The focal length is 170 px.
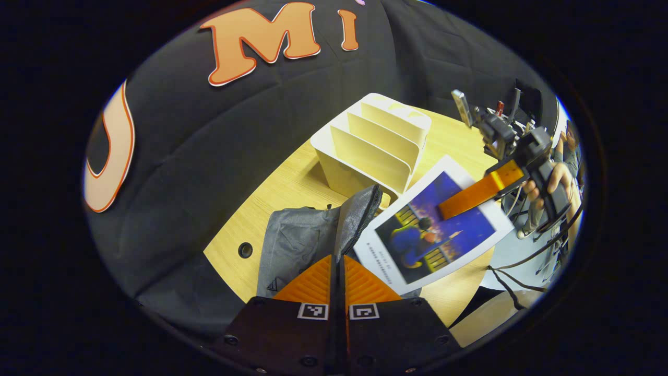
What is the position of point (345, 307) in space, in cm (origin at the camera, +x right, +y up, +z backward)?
(0.7, -7.1, -6.8)

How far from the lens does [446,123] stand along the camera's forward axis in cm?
65.9

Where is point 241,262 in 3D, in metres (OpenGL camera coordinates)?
(-0.272, -0.244, -0.401)

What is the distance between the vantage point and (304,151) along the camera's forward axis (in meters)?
0.625

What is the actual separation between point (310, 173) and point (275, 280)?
38.7 cm

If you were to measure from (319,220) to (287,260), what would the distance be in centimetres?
13.9

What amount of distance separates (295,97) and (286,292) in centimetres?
55.3

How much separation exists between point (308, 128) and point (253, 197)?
0.359 m

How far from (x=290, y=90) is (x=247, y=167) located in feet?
0.983

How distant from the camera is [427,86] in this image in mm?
898

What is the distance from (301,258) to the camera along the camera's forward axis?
1.172 feet

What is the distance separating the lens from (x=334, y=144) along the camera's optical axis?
0.463 m

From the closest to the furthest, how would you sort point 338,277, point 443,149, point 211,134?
point 338,277
point 211,134
point 443,149

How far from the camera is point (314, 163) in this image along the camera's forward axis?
0.584 metres

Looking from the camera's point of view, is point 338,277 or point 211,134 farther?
point 211,134

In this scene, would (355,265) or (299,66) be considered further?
(299,66)

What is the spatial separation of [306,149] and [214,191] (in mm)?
386

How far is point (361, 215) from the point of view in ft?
0.548

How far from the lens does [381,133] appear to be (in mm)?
441

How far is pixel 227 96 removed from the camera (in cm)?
26.0

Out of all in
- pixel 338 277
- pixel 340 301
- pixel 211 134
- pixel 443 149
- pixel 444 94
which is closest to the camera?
pixel 340 301

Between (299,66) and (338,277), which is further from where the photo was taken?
(299,66)

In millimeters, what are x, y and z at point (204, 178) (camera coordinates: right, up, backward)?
(-326, 34, -332)
